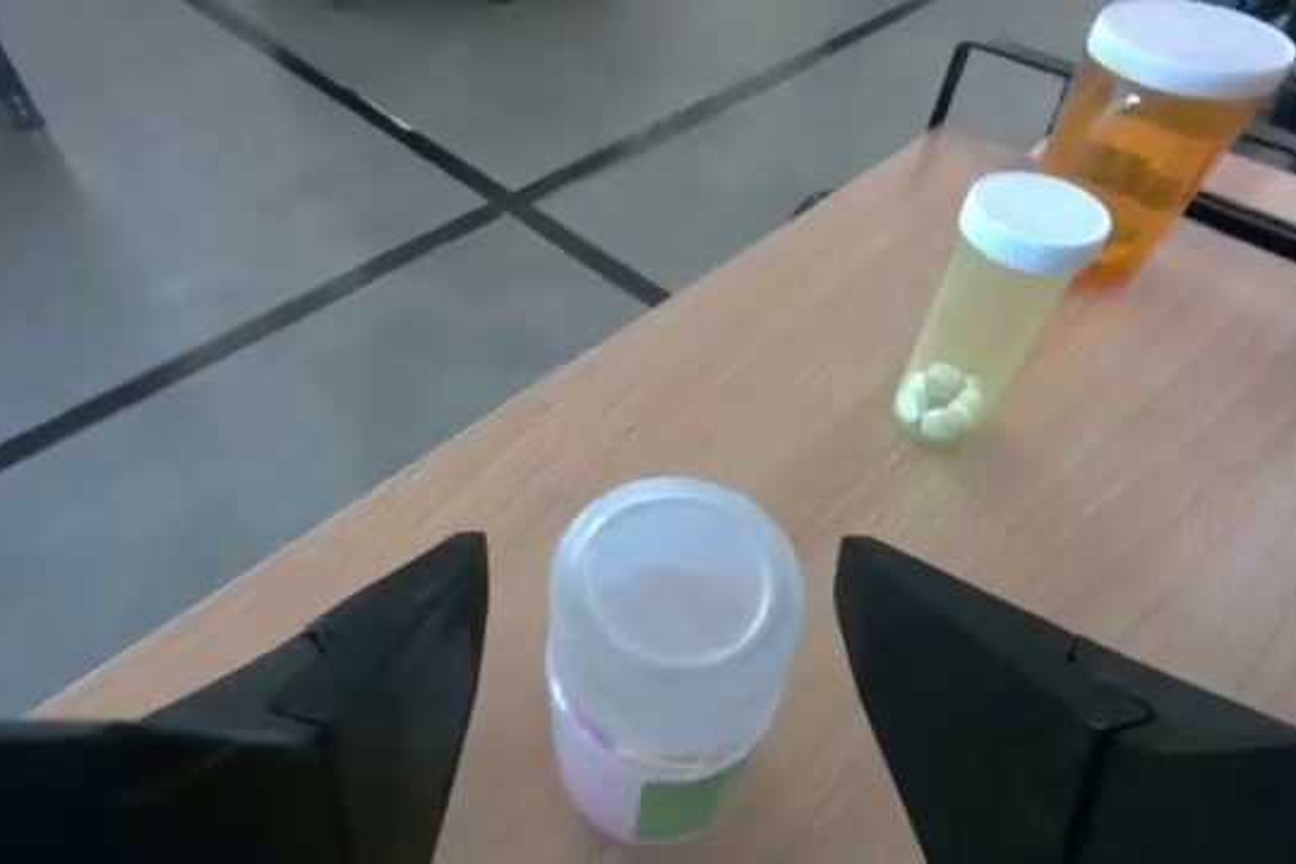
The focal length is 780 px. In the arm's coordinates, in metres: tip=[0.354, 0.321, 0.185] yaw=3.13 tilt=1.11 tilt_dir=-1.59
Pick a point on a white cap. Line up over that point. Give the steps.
White cap: pixel (1182, 46)
Spot straight below the gripper: (679, 574)
Error right in the image ≈ 0.128 m
Error up in the image ≈ 0.135 m
Image right, in the arm's axes = (cos(yaw), sin(yaw)) = (cos(3.13), sin(3.13)) = (-1.000, 0.012)
Image up, in the arm's axes = (-sin(yaw), cos(yaw)) = (-0.012, -1.000)
Move = error right × image right + error up × image up = 0.128 × (-1.000, 0.012) + 0.135 × (-0.012, -1.000) = (-0.130, -0.133) m
Target = tip + move = (0.354, 0.321) + (-0.130, -0.133) = (0.224, 0.188) m
Distance to move = √((-0.130)² + (-0.133)²) = 0.186 m
Already lined up (within 0.02 m)? 0.186 ≥ 0.02, so no
